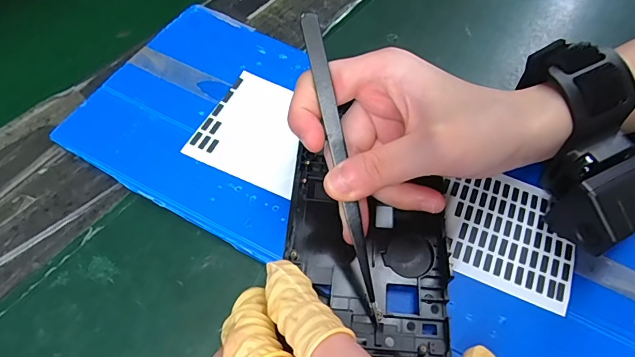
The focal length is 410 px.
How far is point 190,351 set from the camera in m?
0.183

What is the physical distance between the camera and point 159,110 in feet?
0.783

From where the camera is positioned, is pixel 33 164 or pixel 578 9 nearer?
pixel 33 164

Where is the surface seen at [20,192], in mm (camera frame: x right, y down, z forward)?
(-149, 7, 218)

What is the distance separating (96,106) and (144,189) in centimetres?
6.3

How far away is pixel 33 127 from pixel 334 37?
189mm

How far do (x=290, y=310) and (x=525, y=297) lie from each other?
0.390 feet

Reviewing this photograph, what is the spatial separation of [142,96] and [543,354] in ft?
0.798

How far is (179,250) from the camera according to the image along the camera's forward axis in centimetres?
20.5

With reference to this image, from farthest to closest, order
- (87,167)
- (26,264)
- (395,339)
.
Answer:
(87,167), (26,264), (395,339)

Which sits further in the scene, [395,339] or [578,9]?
[578,9]

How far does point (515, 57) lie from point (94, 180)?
27.5 cm

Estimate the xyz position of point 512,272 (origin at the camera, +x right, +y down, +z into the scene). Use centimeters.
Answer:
(9.4, 4.5, 19.6)

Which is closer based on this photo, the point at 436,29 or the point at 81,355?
the point at 81,355

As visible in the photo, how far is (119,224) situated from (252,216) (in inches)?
2.56

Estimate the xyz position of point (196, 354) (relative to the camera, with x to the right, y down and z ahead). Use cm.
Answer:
(-5.1, 7.5, 18.2)

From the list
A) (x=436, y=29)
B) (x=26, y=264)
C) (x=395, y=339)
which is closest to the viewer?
(x=395, y=339)

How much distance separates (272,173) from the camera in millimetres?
219

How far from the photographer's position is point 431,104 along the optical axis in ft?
0.529

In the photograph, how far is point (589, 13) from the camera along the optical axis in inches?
12.21

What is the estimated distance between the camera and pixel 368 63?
170 millimetres

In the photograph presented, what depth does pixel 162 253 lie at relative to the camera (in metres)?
0.204

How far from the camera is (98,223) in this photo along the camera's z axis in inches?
8.32
